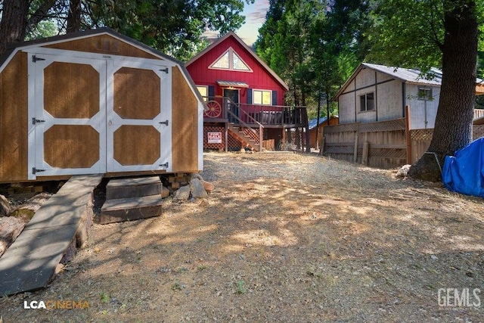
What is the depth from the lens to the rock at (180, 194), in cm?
526.6
